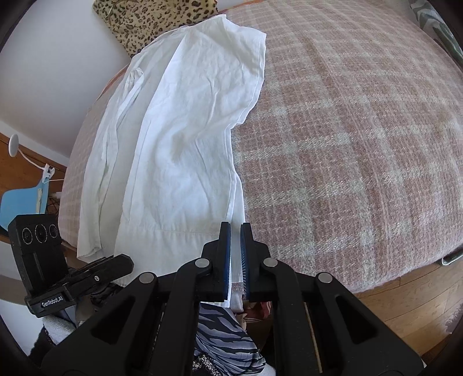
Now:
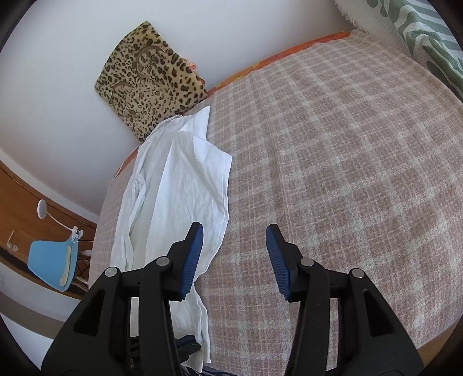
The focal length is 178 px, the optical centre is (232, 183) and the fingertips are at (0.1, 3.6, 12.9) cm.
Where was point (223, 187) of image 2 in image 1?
[260, 50]
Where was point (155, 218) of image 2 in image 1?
[157, 96]
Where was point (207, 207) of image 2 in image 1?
[235, 71]
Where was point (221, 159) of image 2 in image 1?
[256, 32]
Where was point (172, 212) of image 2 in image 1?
[183, 85]
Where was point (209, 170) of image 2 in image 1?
[243, 38]
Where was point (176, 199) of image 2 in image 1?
[190, 72]
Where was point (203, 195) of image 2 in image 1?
[229, 63]
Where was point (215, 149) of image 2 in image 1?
[248, 26]
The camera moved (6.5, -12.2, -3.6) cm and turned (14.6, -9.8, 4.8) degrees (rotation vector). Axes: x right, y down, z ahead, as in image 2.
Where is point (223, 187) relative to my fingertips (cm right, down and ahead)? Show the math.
Match in image 1: (260, 50)
Lens distortion: too large to triangulate
Depth by eye ≈ 22.9 cm
Right of the camera = (x - centre x) · depth / focal length = (223 - 232) · 22.9 / 178 = -1.2 cm
Down from the camera = (y - centre y) · depth / focal length = (187 - 183) · 22.9 / 178 = 0.5 cm
Offset = (right, down, depth) - fingertips = (-1.2, 0.5, 22.9) - (0.1, 3.6, 12.9) = (-1.3, -3.1, 10.0) cm
Between the fingers? no
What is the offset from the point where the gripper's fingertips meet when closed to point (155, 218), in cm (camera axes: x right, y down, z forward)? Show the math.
Match in image 1: (157, 96)
Lens distortion: too large to triangulate
Depth by eye ≈ 29.6 cm
Right of the camera ≈ -13.9 cm
Down from the camera ≈ 6.3 cm
Offset = (right, down, depth) - fingertips = (-13.9, 6.3, 29.6) - (0.1, 3.6, 12.9) = (-14.0, 2.7, 16.7) cm
Between the fingers? no
